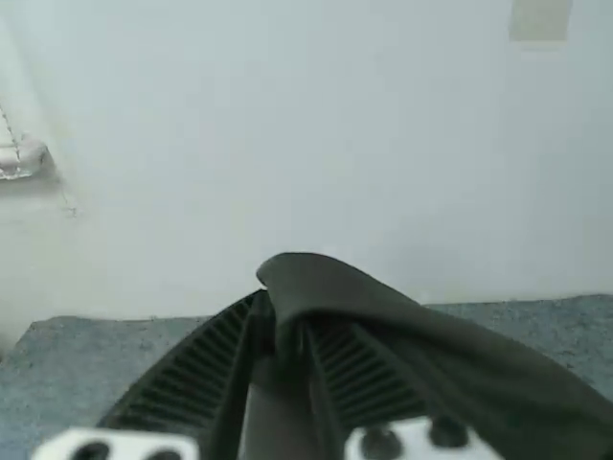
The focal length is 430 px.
Query: Depth reading at the spot at pixel <265, 81> in inches? Tell me briefly.
Result: About 16 inches.
Query: Depth reading at the spot at pixel <444, 87> in inches? Tell me briefly.
Result: About 17 inches.
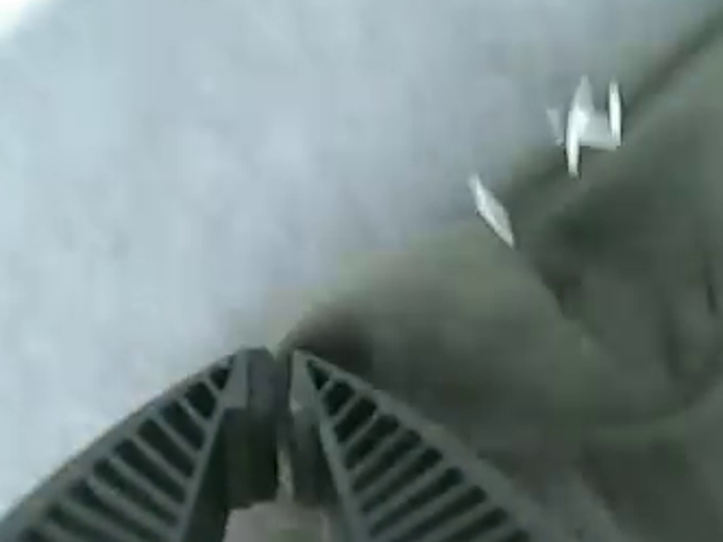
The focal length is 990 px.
Query: Depth reading at the olive shirt seen at <667, 281> in inches? Tell me briefly.
Result: About 12 inches.
Query: Depth reading at the spot at pixel <693, 451> in inches? Tell me briefly.
Result: About 12 inches.
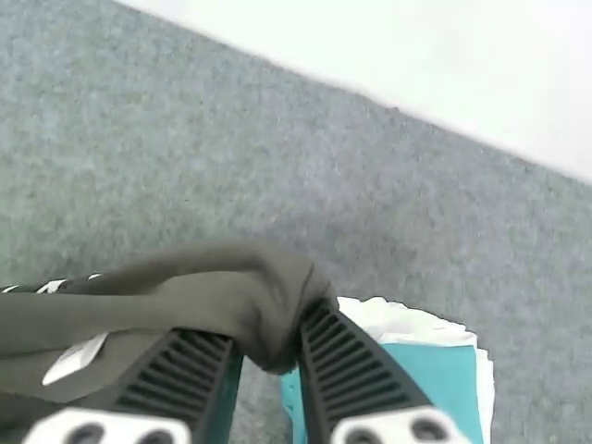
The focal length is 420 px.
Query: Depth reading at the teal shirt seen at <435, 379> in inches? Tell me briefly.
Result: About 12 inches.
Query: Depth reading at the spot at pixel <219, 96> in inches? Tell me briefly.
Result: About 15 inches.
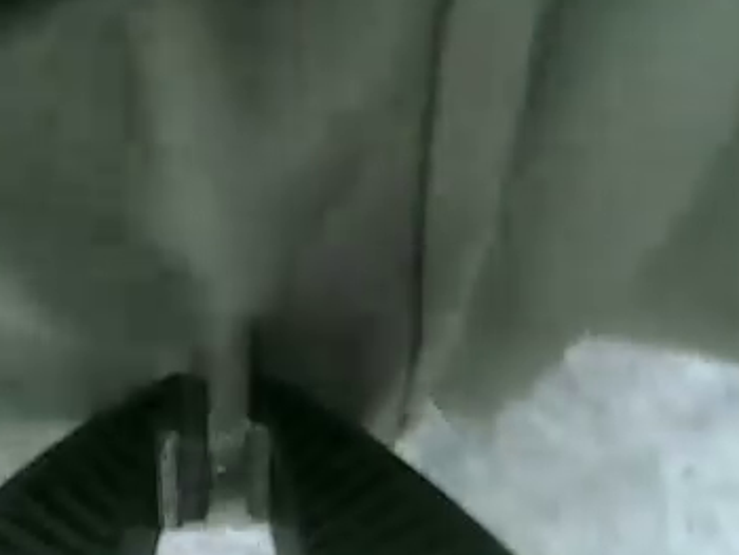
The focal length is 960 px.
Query: Depth reading at the dark olive-green cotton shirt seen at <220, 58> in inches? Tell me briefly.
Result: About 4 inches.
Query: Depth reading at the spot at pixel <649, 437> in inches? Tell me briefly.
Result: About 7 inches.
